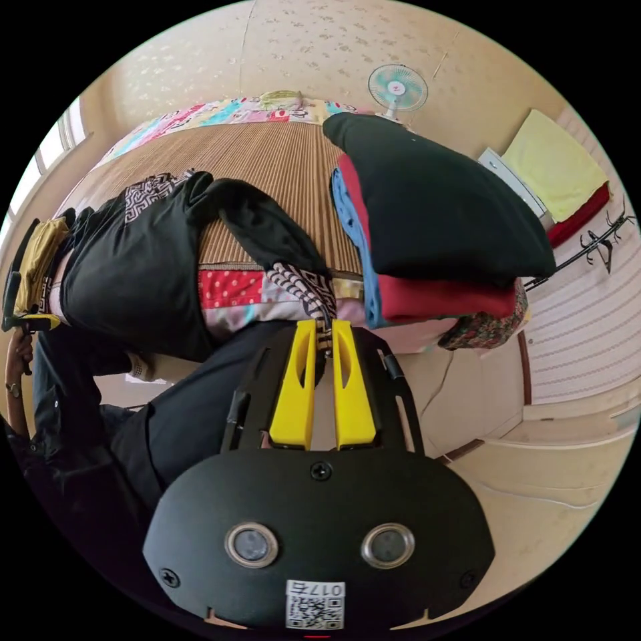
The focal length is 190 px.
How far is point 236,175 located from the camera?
363 mm

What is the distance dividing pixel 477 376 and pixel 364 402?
1631 millimetres

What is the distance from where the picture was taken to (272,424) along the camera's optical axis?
6.2cm

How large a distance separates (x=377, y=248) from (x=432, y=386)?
1.162 m

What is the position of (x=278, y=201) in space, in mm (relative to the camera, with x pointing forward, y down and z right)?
(347, -269, -92)

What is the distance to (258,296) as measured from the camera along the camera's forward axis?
29.2 cm

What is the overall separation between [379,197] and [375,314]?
0.538 ft

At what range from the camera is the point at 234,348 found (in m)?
0.267

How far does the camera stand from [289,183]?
0.378m

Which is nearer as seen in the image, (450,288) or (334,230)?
(450,288)

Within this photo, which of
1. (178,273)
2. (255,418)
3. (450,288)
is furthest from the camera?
(178,273)

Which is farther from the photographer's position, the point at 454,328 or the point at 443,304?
the point at 454,328

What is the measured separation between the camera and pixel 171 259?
259 mm

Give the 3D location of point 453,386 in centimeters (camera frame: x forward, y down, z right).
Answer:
(105.0, 40.8, 90.6)

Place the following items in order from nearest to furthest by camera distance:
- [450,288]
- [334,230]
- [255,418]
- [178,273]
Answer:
1. [255,418]
2. [450,288]
3. [178,273]
4. [334,230]

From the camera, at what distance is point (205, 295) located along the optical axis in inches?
10.85

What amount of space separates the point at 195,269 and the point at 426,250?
0.329 m

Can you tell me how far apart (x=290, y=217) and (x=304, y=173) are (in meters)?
0.230

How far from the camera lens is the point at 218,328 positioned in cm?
31.5

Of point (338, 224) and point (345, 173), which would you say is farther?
point (338, 224)

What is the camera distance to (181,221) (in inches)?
11.04

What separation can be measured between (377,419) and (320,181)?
537 millimetres

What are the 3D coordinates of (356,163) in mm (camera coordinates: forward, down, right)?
(215, -245, 55)
